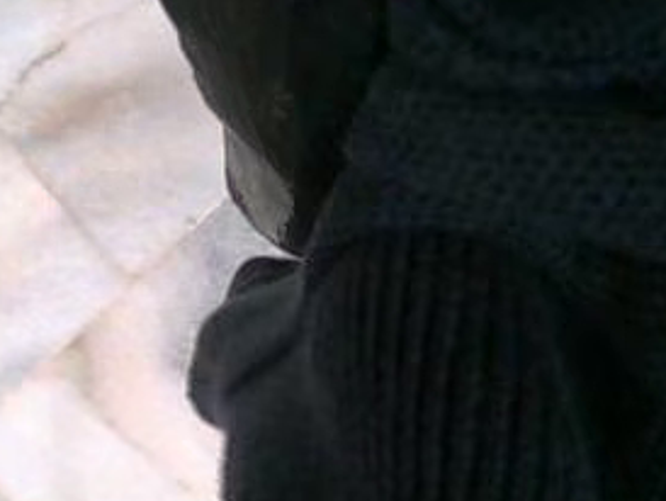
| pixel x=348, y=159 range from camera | 6.2 centimetres |
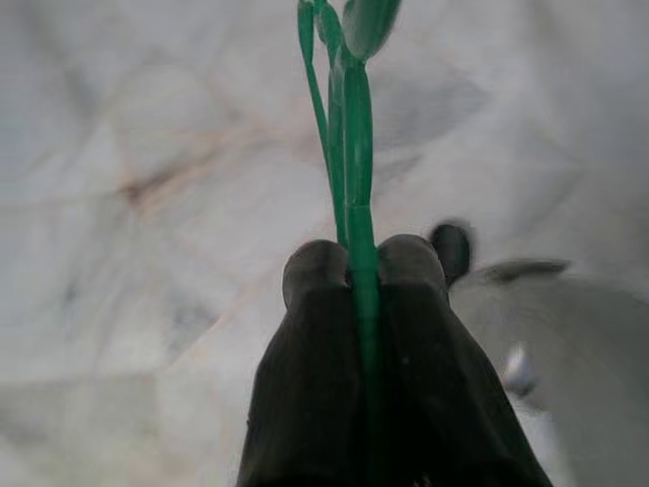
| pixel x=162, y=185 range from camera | 67.6 centimetres |
